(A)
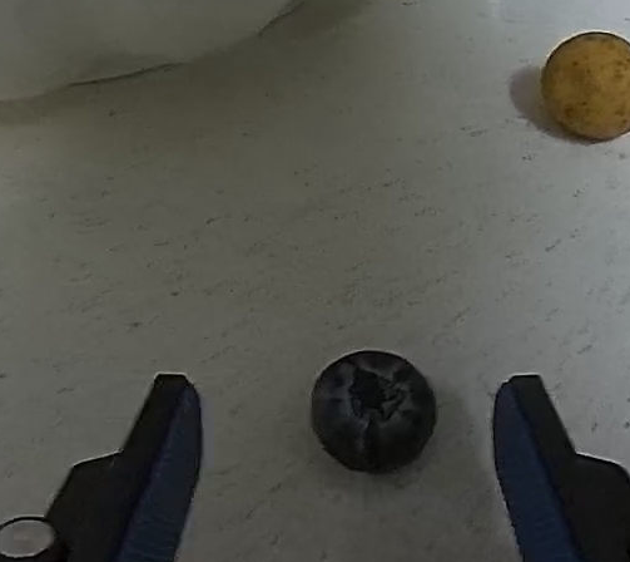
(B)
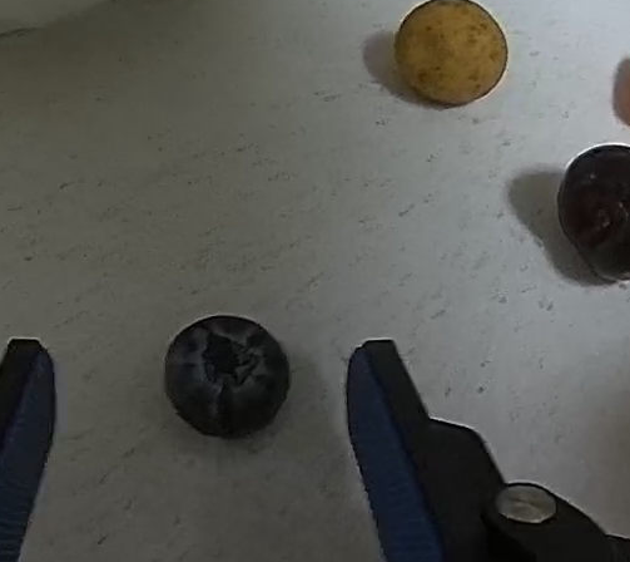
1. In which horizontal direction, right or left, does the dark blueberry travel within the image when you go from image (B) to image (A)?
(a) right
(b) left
(a)
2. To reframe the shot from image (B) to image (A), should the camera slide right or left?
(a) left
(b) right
(a)
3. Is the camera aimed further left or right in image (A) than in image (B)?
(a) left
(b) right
(a)
